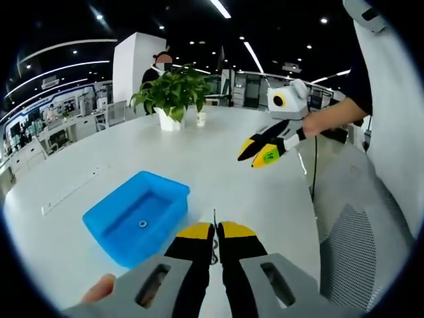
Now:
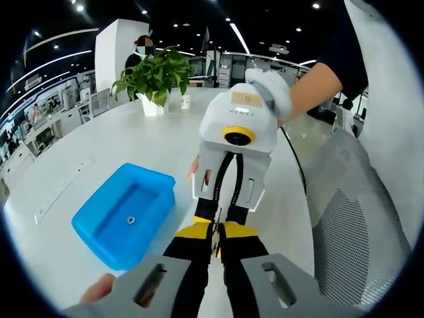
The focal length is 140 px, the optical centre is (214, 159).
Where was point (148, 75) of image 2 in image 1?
[166, 90]
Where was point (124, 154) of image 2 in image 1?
[141, 164]
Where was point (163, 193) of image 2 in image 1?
[177, 201]
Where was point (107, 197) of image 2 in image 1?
[121, 199]
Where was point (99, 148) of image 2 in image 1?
[115, 156]
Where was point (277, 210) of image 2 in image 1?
[286, 223]
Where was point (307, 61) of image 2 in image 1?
[319, 79]
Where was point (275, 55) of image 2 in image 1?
[288, 74]
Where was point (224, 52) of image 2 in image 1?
[239, 70]
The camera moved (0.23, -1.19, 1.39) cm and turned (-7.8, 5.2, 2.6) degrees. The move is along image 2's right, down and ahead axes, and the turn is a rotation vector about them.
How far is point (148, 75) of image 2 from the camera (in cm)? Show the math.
Match in image 1: (166, 90)
Lens distortion: too large to triangulate
Depth by eye ≈ 44.3 cm
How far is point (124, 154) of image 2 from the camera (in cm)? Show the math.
Match in image 1: (141, 164)
Lens distortion: too large to triangulate
Depth by eye ≈ 34.6 cm
